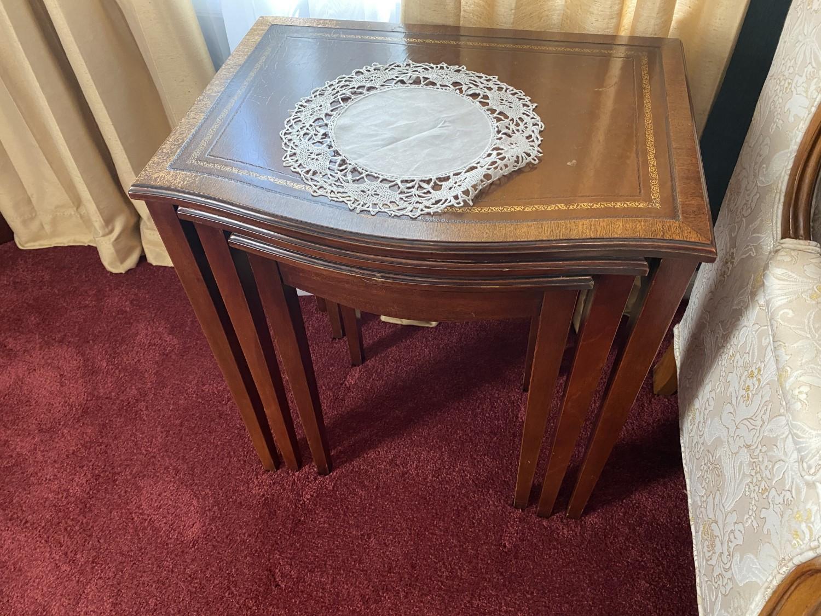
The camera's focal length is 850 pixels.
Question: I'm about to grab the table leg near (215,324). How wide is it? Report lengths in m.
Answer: Around 0.03 metres across.

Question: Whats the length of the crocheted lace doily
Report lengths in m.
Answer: Approximately 0.26 metres.

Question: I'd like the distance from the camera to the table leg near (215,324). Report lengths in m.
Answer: Roughly 0.94 metres from the viewpoint.

